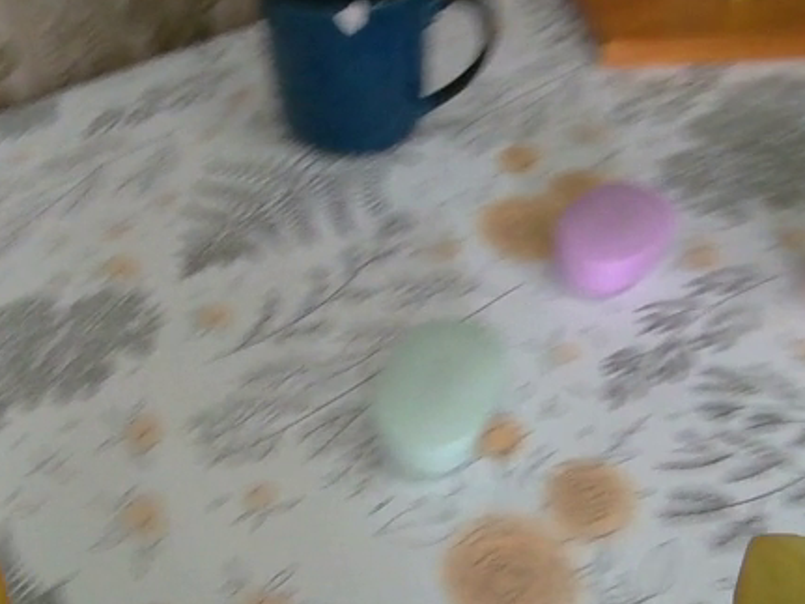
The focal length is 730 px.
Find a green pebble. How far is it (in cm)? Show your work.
Location: (439, 397)
Endpoints: (400, 467), (472, 323)
Size in the image = √((472 - 400)² + (467 - 323)²) = 161 px
True size ≈ 6.1 cm
Depth = focal length · true size / size in the image = 730 · 6.1 / 161 = 27.7 cm
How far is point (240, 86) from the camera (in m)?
0.451
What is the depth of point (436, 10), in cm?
35.5
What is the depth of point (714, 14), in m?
0.452
